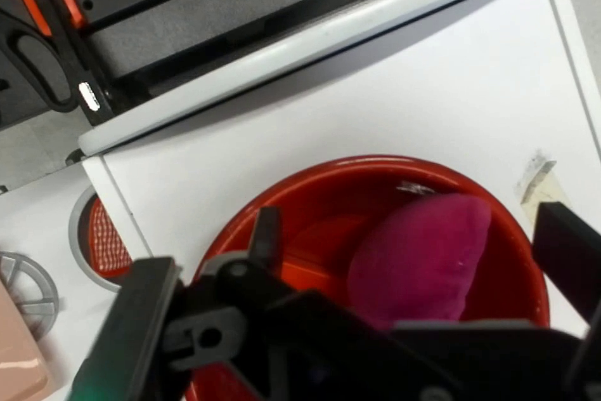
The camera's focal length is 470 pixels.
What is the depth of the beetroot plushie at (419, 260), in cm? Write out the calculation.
Real size ≈ 5.0 cm
Edge pixels: (362, 241), (473, 278)
Apparent size = √((473 − 362)² + (278 − 241)²) = 117 px
Depth = focal length × real size / apparent size = 470 × 5.0 / 117 = 20.1 cm
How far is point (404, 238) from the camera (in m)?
0.190
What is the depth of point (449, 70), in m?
0.240
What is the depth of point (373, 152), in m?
0.241
